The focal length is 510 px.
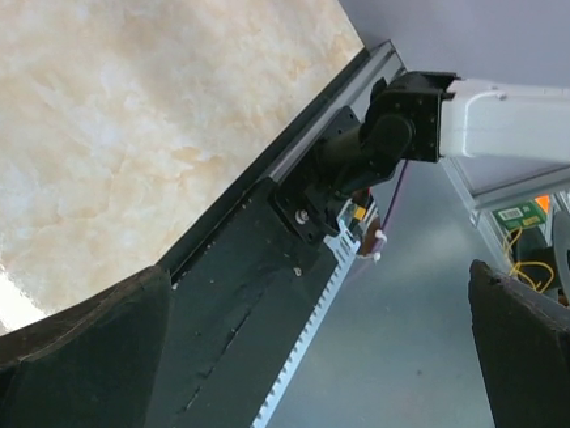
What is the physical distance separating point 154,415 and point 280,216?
0.202 metres

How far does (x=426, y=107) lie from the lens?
41.4cm

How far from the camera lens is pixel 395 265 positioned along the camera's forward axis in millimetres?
585

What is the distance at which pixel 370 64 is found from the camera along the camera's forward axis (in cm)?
68.4

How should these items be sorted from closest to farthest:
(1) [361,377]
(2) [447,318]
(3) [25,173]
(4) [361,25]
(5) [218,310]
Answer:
(3) [25,173] < (5) [218,310] < (1) [361,377] < (2) [447,318] < (4) [361,25]

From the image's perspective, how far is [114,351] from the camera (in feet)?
0.365

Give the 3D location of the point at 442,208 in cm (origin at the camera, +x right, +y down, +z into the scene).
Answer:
(22.6, -0.8, 72.1)

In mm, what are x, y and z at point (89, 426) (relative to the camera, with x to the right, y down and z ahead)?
(-37, 41, 100)

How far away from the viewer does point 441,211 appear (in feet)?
2.343

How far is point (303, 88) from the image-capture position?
557mm

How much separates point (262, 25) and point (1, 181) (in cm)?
32.2

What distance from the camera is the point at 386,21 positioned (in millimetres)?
723

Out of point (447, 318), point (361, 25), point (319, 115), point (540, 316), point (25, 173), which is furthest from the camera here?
point (361, 25)

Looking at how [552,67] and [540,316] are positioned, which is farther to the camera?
[552,67]

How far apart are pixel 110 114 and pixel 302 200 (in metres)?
0.190

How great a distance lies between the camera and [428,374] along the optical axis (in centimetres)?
57.1

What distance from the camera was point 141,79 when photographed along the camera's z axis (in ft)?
1.307

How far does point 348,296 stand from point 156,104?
0.256 m

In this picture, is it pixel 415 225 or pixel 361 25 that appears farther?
pixel 361 25

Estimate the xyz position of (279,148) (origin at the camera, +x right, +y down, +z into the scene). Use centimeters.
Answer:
(-0.5, -6.4, 50.2)

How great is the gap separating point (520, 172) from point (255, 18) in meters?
0.483

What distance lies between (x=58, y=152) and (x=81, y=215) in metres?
0.043
